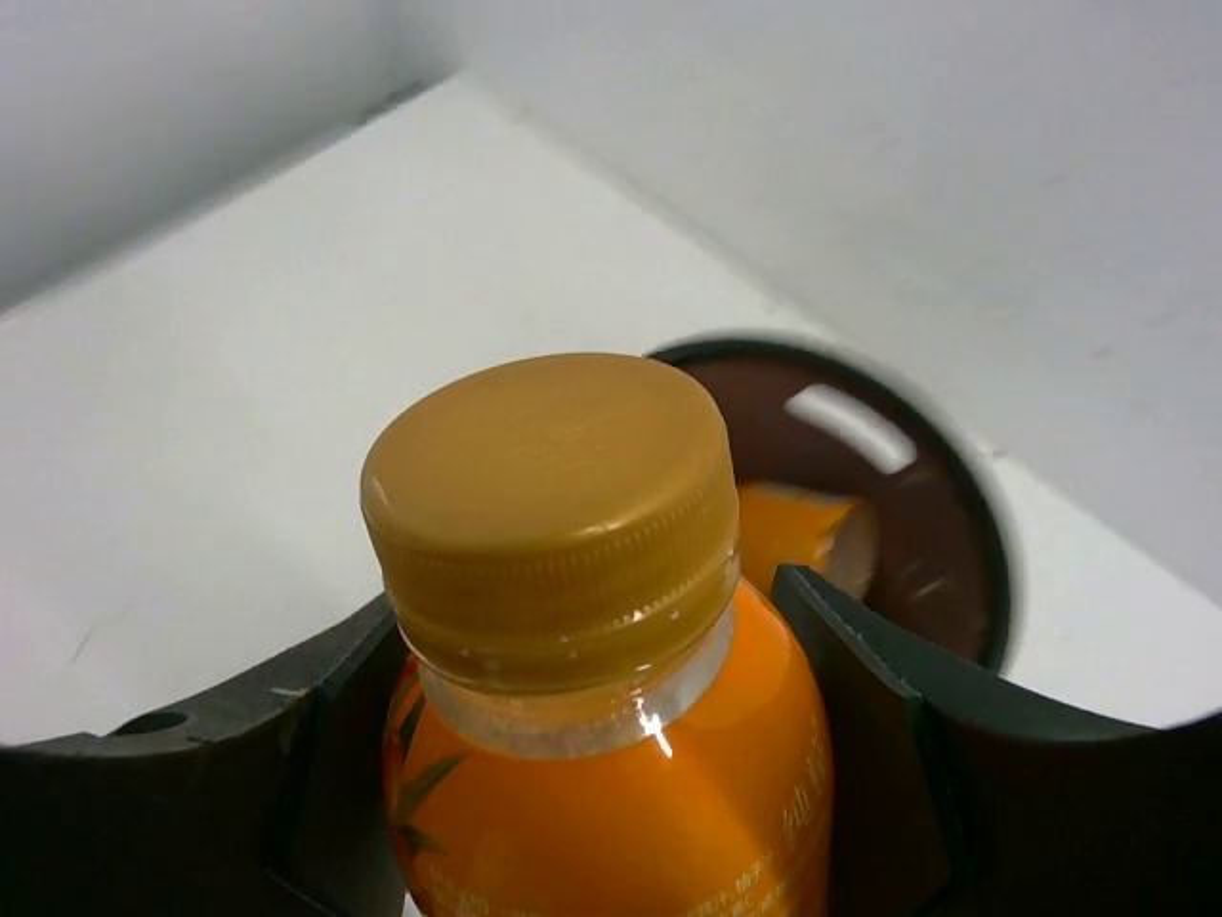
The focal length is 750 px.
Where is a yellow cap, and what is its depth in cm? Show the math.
Pixel: (548, 501)
Opposite edges: (381, 564), (734, 482)
Span in pixels = √((734 − 381)² + (564 − 482)²) = 362 px
Actual span ≈ 4.0 cm
Distance = focal length × actual span / span in pixels = 750 × 4.0 / 362 = 8.3 cm
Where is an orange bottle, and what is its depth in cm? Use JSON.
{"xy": [604, 749], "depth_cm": 8.1}
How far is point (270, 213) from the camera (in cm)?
65.8
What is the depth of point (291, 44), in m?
0.680
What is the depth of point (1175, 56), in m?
0.398
